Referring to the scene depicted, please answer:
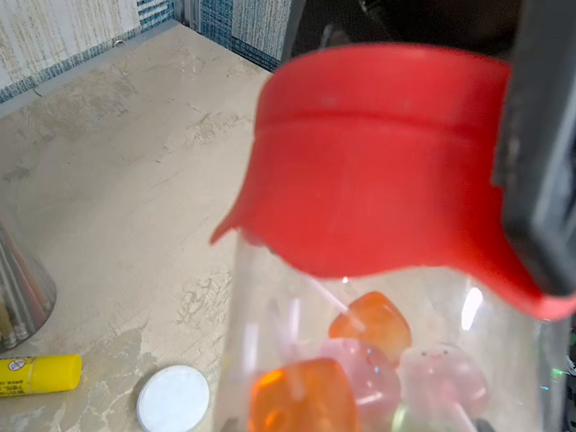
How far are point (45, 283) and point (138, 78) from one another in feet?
1.070

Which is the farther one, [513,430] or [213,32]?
[213,32]

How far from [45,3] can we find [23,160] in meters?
0.205

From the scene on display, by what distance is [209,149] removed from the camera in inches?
19.93

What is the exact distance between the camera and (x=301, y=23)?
0.112 meters

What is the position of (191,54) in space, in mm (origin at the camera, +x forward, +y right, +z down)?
(621, -144, -236)

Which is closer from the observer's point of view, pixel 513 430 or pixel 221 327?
pixel 513 430

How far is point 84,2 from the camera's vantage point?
563 millimetres

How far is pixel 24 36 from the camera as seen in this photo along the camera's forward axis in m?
0.514

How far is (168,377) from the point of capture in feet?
1.050

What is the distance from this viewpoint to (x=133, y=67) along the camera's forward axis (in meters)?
0.574

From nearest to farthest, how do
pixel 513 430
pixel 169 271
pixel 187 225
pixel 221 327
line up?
pixel 513 430
pixel 221 327
pixel 169 271
pixel 187 225

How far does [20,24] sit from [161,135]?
0.190m

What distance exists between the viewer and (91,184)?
1.440 feet

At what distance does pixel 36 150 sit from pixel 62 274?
0.156m

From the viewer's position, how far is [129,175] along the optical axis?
0.455 meters

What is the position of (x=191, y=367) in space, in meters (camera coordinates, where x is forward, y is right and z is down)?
(0.327, -0.080, 0.124)

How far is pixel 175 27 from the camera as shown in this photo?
657 millimetres

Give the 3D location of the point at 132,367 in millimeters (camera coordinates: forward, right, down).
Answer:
(332, -128, 122)

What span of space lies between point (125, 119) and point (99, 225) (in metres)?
0.158

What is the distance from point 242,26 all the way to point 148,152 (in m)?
0.334

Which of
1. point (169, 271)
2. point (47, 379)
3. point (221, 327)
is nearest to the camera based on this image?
point (47, 379)

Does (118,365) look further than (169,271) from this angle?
No
